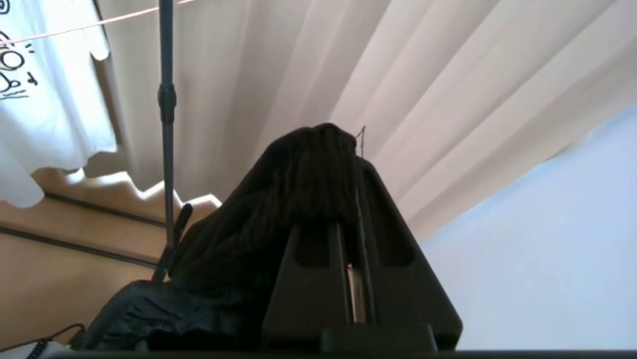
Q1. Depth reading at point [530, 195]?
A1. From the look of it, point [530, 195] is 94.9cm from the camera.

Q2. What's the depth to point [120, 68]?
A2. Relative to the camera, point [120, 68] sits at a depth of 82.5cm.

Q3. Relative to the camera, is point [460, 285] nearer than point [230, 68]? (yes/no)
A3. no

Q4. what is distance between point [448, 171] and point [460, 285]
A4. Point [448, 171] and point [460, 285] sit about 40.1cm from each other.

